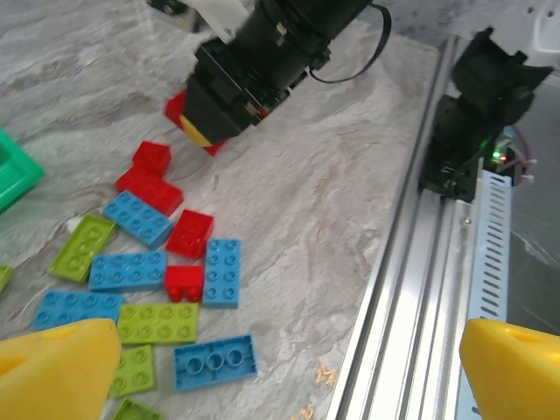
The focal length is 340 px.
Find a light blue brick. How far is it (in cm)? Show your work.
Pixel: (222, 267)
Edge pixels: (220, 307), (224, 238)
Size in pixels = √((224 − 220)² + (307 − 238)²) = 69 px
Real size ≈ 6.6 cm
Depth = focal length × real size / size in pixels = 340 × 6.6 / 69 = 32.5 cm
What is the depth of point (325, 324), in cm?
32.2
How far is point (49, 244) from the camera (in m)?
0.328
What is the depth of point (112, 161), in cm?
39.2
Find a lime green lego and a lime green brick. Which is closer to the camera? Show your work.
Lime green lego: pixel (94, 231), depth ≈ 33.3 cm
Lime green brick: pixel (135, 375), depth ≈ 26.1 cm
Depths: 26.1 < 33.3
Closer to the camera: lime green brick
